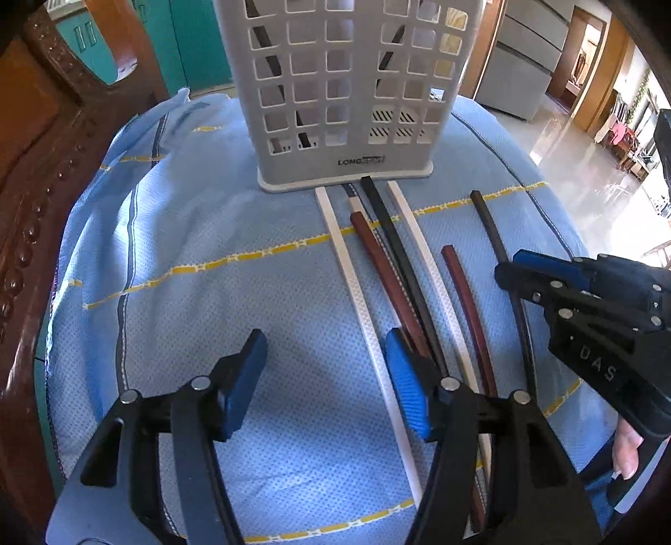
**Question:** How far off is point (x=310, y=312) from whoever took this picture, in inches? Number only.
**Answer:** 5.2

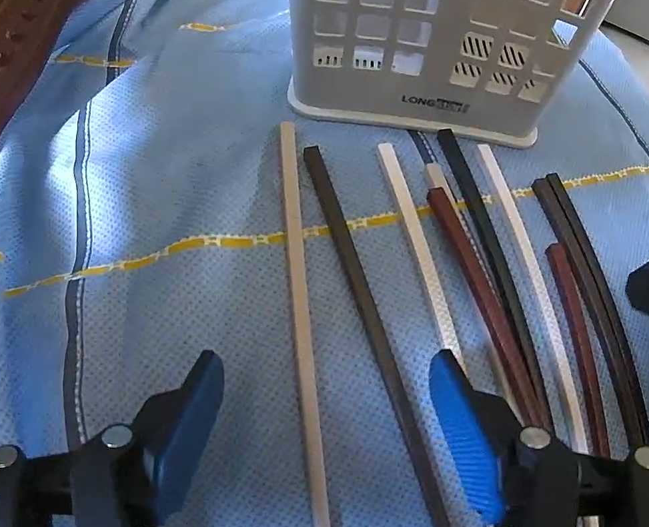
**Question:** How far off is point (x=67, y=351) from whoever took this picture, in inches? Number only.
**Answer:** 5.1

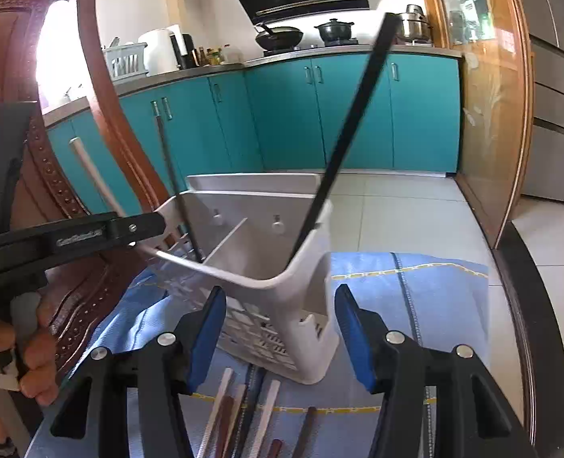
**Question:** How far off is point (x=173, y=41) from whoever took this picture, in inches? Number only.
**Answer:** 31.0

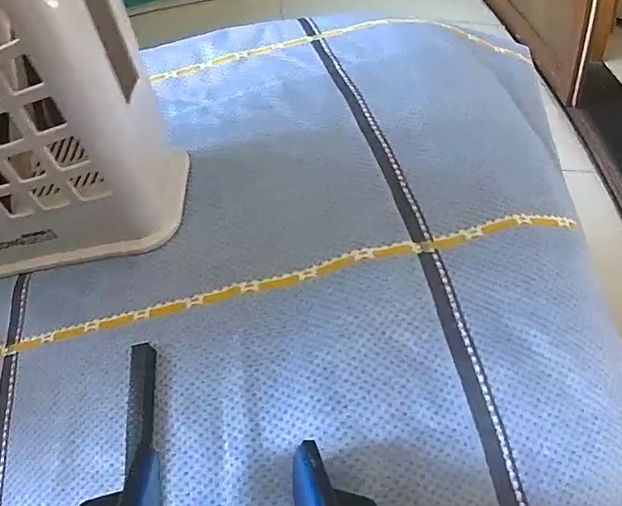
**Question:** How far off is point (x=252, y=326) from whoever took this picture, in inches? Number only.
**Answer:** 6.6

